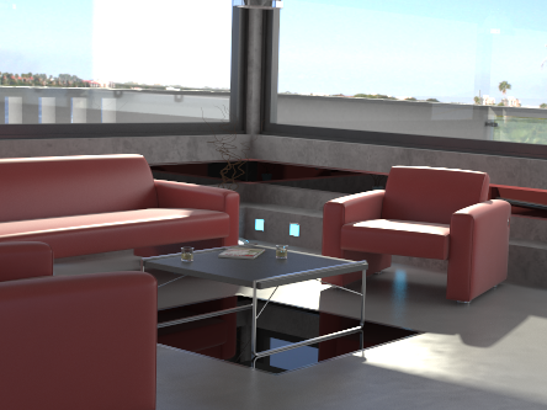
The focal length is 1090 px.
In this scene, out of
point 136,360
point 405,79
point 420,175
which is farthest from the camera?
point 405,79

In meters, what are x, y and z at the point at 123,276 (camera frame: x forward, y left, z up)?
(4.88, 0.65, -0.31)

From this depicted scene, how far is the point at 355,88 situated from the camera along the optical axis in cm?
1028

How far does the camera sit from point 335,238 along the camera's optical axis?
26.3 feet

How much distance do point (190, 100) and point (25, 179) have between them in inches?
109

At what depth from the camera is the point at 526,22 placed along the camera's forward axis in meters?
9.03

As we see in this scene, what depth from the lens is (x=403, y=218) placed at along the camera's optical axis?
8.53m

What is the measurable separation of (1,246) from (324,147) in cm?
515

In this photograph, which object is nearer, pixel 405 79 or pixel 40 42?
pixel 40 42

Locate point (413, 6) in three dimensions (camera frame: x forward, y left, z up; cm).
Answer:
(978, -126, 178)

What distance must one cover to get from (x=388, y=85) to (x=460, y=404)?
203 inches

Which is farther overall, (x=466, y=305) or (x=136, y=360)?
(x=466, y=305)

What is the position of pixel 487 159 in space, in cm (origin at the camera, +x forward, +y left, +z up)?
(915, -181, 39)

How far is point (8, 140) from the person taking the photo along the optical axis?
8.89m

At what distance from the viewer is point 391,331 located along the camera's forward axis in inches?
268

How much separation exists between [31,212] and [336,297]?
2.26 m

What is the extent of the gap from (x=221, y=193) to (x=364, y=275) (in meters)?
1.95

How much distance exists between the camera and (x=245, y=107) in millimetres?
10962

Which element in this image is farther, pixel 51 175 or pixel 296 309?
pixel 51 175

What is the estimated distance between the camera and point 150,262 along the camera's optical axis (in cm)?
667

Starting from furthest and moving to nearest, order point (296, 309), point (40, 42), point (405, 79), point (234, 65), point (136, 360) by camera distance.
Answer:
point (234, 65) > point (405, 79) > point (40, 42) > point (296, 309) > point (136, 360)

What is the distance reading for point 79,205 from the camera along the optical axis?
833 cm

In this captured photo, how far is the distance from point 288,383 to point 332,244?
252cm
